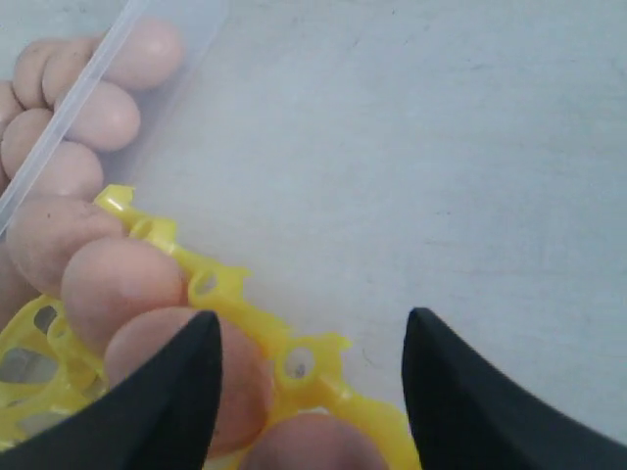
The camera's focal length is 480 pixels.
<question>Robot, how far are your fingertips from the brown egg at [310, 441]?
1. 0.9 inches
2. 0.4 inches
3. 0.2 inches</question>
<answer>1</answer>
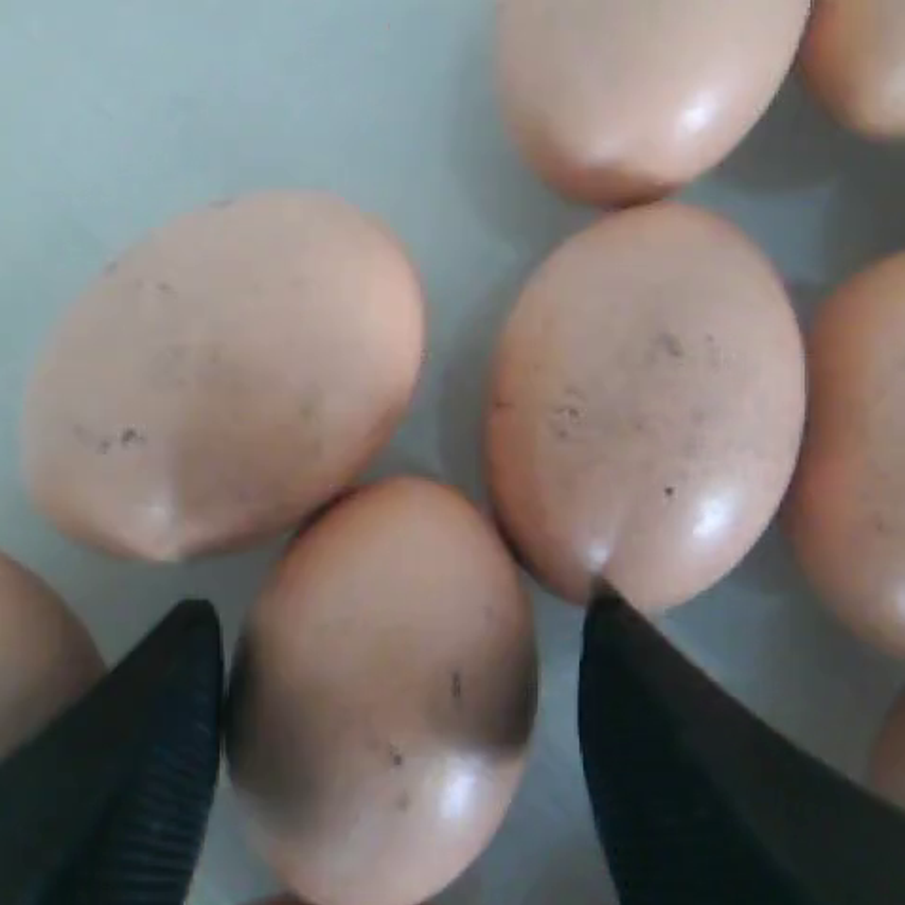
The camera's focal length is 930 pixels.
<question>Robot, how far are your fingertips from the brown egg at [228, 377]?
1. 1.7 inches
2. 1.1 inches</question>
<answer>1</answer>
